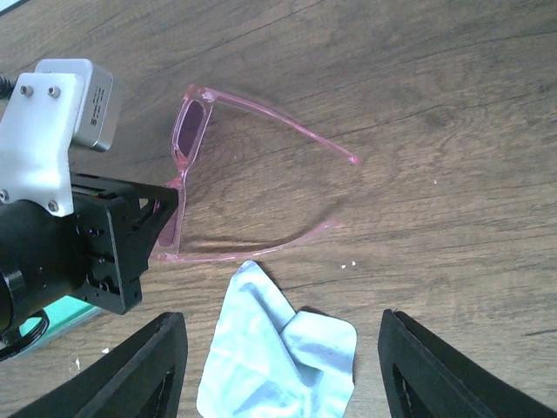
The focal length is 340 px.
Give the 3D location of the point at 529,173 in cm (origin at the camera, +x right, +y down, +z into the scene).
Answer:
(16.6, -2.3, 22.1)

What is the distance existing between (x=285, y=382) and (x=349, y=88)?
0.23 m

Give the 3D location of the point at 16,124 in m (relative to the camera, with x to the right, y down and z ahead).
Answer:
(-0.129, -0.041, 0.166)

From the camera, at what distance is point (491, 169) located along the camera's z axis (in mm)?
229

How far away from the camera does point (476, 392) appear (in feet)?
0.18

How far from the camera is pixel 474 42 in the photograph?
24.3cm

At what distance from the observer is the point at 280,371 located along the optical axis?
0.842 ft

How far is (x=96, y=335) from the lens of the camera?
1.051 ft

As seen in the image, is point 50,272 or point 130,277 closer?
point 50,272

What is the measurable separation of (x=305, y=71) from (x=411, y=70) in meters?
0.08

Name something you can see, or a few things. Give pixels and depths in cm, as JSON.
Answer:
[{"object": "sunglasses", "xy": [188, 139], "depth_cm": 31.1}, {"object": "cloth", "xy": [270, 349], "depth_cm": 26.3}]

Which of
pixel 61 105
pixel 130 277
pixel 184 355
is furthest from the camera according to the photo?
pixel 130 277

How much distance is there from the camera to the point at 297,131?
0.28 m

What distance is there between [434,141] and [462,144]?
0.02m

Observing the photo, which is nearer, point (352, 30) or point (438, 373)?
point (438, 373)

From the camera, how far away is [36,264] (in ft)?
0.51

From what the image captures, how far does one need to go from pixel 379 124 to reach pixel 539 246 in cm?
13.3

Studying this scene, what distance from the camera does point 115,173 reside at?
1.116 ft
